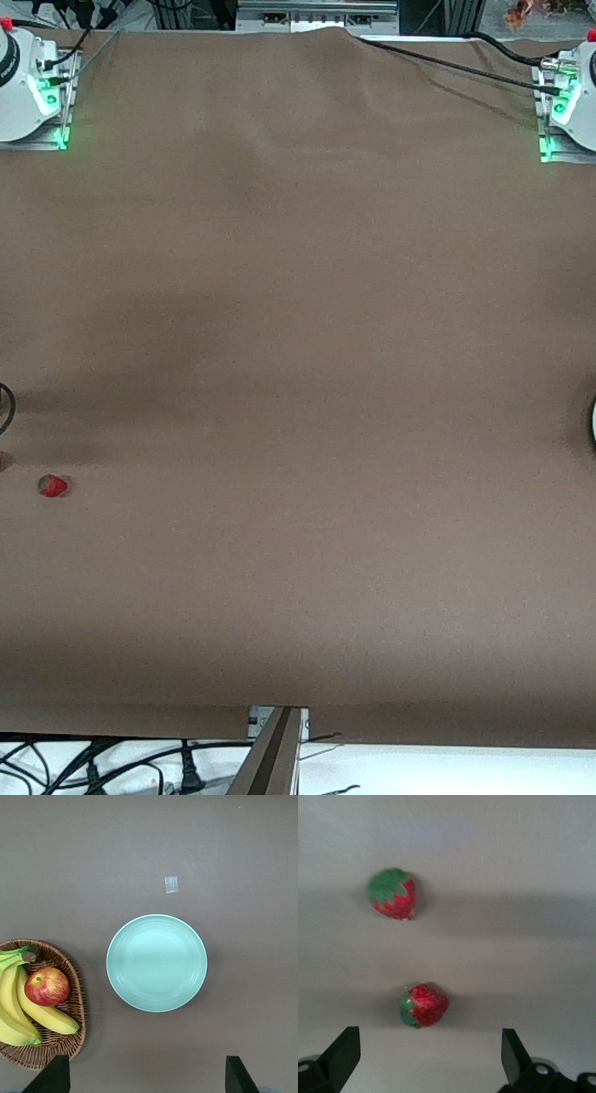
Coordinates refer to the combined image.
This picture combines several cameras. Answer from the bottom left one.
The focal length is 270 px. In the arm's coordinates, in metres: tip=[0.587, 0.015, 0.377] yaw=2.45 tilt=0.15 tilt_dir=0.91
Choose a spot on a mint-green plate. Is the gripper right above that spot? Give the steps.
Mint-green plate: at (157, 963)
Spot straight below the gripper: (158, 948)
Offset right in the image: about -0.005 m
Offset up in the image: about -0.030 m
Image right, in the arm's axes = (cos(yaw), sin(yaw)) = (cos(2.45), sin(2.45)) = (-0.770, 0.638)
Image up, in the arm's axes = (-sin(yaw), cos(yaw)) = (-0.638, -0.770)
Move = offset right * image right + offset up * image up = -0.005 * (-0.770, 0.638) + (-0.030) * (-0.638, -0.770) = (0.023, 0.020) m
New position = tip + move = (0.587, 0.015) + (0.023, 0.020) = (0.610, 0.035) m
Length of the move = sqrt(0.023^2 + 0.020^2) = 0.030 m
Lined up (within 0.02 m)? 0.030 >= 0.02, so no
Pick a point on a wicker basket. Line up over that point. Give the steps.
Wicker basket: at (75, 1041)
Spot straight below the gripper: (158, 948)
Offset right in the image: about -0.180 m
Offset up in the image: about -0.190 m
Image right, in the arm's axes = (cos(yaw), sin(yaw)) = (cos(2.45), sin(2.45)) = (-0.770, 0.638)
Image up, in the arm's axes = (-sin(yaw), cos(yaw)) = (-0.638, -0.770)
Move = offset right * image right + offset up * image up = -0.180 * (-0.770, 0.638) + (-0.190) * (-0.638, -0.770) = (0.260, 0.031) m
New position = tip + move = (0.587, 0.015) + (0.260, 0.031) = (0.847, 0.046) m
Length of the move = sqrt(0.260^2 + 0.031^2) = 0.262 m
Lined up already (within 0.02 m)? 0.262 >= 0.02, so no
